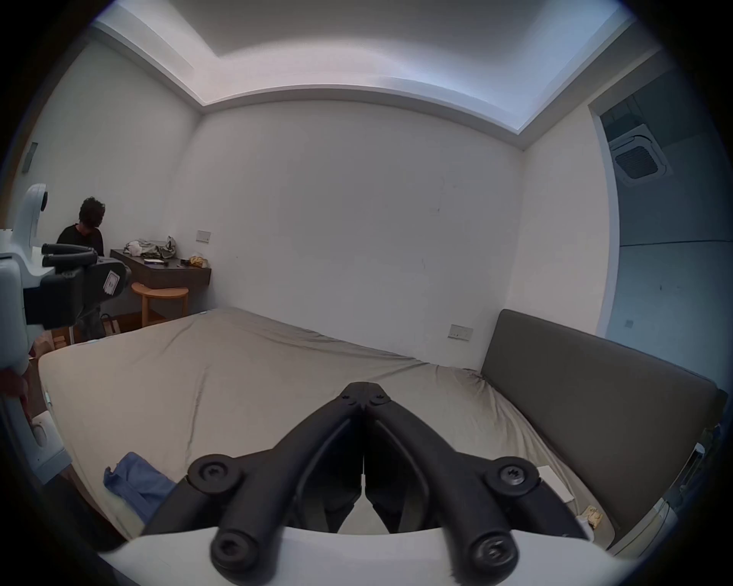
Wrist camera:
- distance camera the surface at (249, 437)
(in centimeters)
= 45.9
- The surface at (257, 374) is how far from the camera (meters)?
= 0.778
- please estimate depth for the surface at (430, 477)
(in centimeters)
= 4.5
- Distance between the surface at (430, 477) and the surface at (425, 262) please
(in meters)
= 1.427
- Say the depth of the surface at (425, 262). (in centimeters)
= 139.7
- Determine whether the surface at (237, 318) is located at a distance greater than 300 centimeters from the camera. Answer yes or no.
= no
